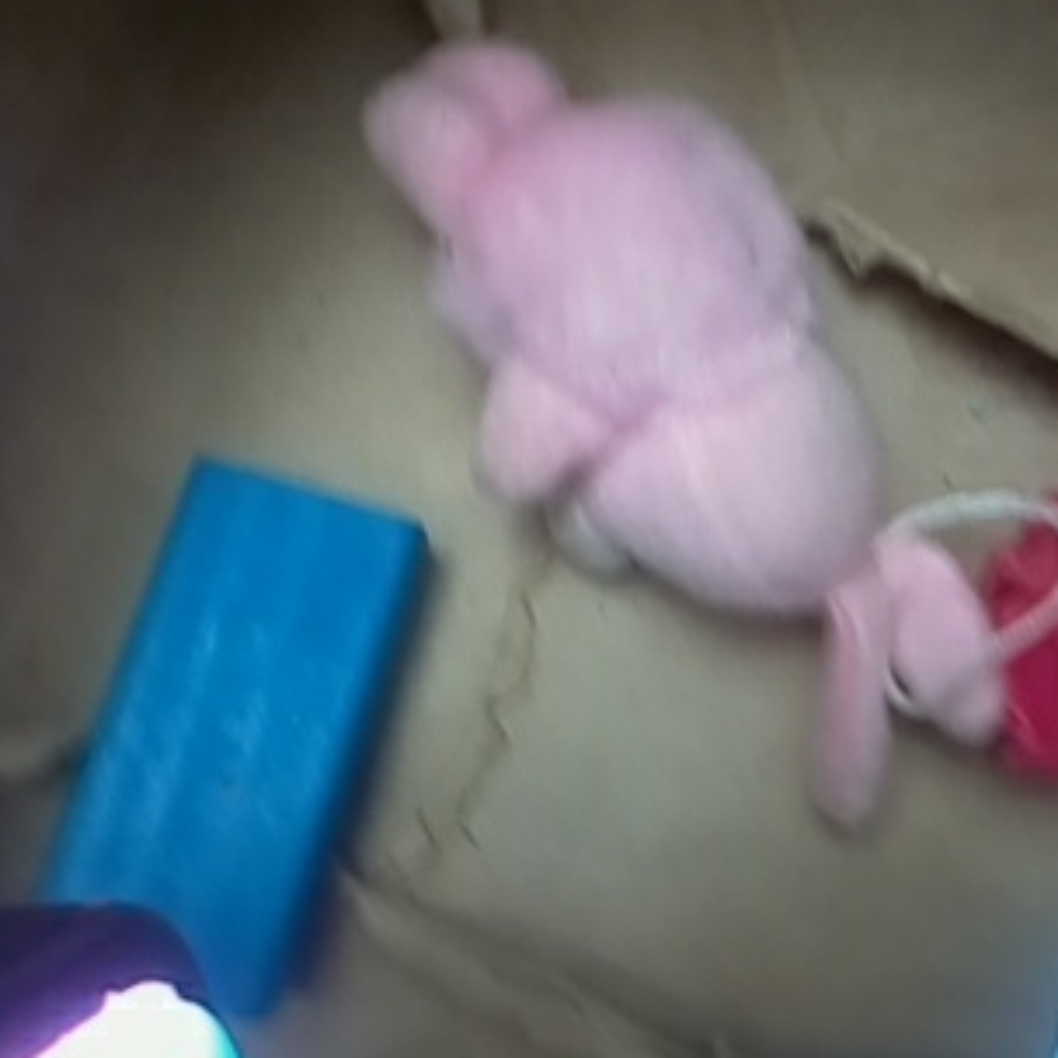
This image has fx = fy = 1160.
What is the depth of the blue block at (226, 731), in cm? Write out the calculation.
True size ≈ 3.3 cm
Edge pixels: (113, 690), (365, 782)
Size in pixels = sqrt((365 - 113)^2 + (782 - 690)^2) = 268 px
Depth = focal length * true size / size in pixels = 1160 * 3.3 / 268 = 14.3 cm
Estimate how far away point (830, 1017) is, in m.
0.154
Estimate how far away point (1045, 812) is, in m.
0.158
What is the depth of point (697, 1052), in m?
0.154
